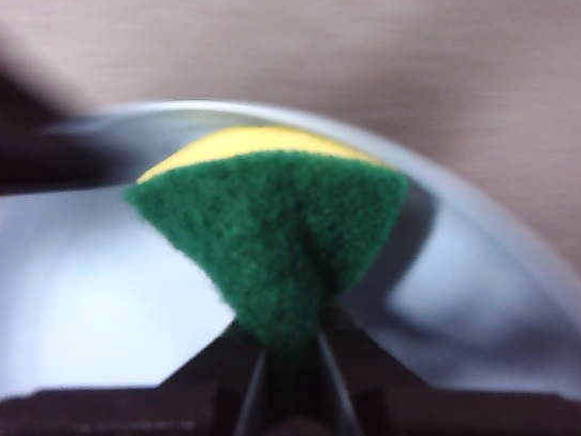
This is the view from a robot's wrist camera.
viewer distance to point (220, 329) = 8.9 inches.
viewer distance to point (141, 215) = 4.0 inches.
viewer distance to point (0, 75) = 6.8 inches.
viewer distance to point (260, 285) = 3.8 inches.
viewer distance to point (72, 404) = 2.2 inches.
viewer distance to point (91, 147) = 7.6 inches.
